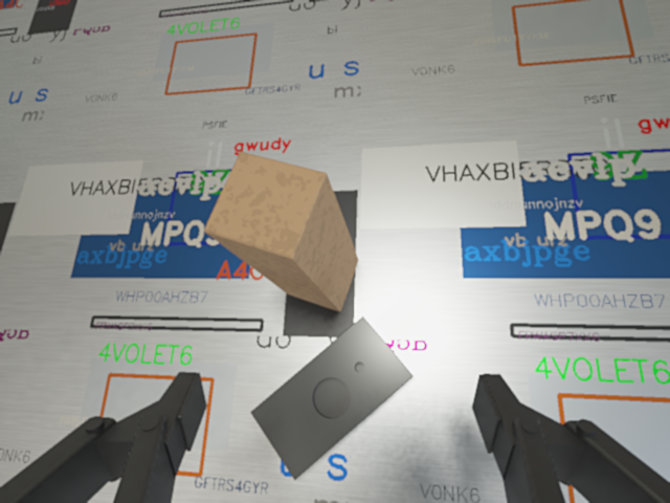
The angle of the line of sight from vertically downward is 20°.
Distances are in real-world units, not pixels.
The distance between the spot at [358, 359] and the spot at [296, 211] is 5 in.
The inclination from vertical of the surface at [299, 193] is 90°.
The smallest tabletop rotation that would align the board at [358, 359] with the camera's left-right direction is 39°.
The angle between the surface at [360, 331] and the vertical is 90°.
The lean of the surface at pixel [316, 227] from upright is 0°.
